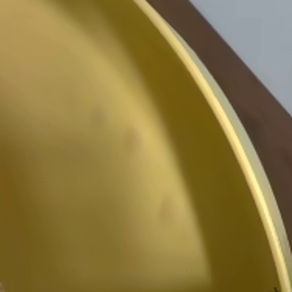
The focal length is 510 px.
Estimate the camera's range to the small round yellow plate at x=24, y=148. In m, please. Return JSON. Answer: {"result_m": 0.146}
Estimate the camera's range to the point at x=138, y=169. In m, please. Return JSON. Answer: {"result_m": 0.123}
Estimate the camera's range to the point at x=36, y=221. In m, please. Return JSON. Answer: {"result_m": 0.148}
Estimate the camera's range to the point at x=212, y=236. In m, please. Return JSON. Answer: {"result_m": 0.113}
